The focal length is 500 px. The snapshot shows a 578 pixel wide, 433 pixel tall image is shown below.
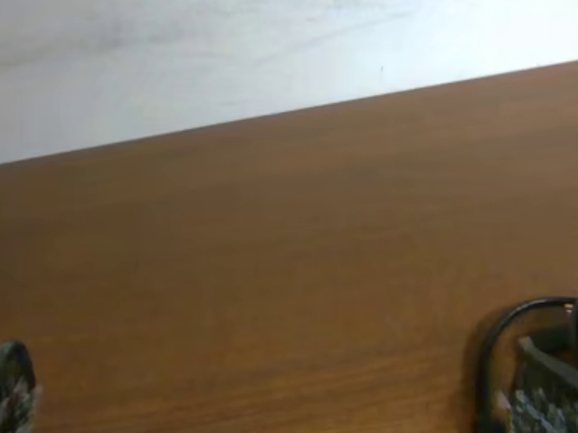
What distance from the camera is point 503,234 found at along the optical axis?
0.378 metres

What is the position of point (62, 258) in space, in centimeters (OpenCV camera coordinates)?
(-20.3, 3.7, 44.3)

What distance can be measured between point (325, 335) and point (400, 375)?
0.181 feet

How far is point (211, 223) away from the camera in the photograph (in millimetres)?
451

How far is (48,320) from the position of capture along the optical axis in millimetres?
380

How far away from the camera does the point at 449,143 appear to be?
49.8cm

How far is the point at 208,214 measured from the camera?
0.463 metres

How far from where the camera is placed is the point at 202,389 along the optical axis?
308 millimetres

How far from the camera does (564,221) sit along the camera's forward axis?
378 millimetres

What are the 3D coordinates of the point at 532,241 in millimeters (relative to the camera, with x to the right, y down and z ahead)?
(177, 18, 366)

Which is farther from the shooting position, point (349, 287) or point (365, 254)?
point (365, 254)

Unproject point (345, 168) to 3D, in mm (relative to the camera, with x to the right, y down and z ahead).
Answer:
(55, -48, 491)

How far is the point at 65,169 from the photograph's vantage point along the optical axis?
0.590m

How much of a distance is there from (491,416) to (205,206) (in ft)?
1.003

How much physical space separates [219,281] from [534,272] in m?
0.224

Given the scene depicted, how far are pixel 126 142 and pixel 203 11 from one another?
192mm

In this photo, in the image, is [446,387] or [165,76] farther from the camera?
[165,76]

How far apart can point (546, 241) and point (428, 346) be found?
0.132 m

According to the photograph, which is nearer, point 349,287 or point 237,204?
point 349,287

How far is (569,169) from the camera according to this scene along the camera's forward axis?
42.9 cm

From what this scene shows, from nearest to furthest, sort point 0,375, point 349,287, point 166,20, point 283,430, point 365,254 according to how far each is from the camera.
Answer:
point 0,375
point 283,430
point 349,287
point 365,254
point 166,20

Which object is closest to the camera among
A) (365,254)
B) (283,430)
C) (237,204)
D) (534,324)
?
(283,430)

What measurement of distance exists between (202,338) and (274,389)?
68 millimetres
